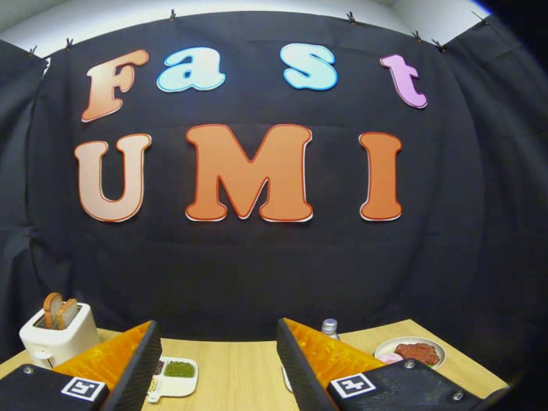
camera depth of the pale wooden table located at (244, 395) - 14.7 inches
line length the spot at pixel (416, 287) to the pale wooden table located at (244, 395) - 27.9 inches
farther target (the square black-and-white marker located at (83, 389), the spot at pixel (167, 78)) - the spot at pixel (167, 78)
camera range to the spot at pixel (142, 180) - 27.4 inches
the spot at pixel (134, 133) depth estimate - 27.0 inches
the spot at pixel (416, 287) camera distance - 30.6 inches
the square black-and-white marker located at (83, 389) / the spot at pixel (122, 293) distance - 33.6 inches
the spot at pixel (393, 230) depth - 29.8 inches
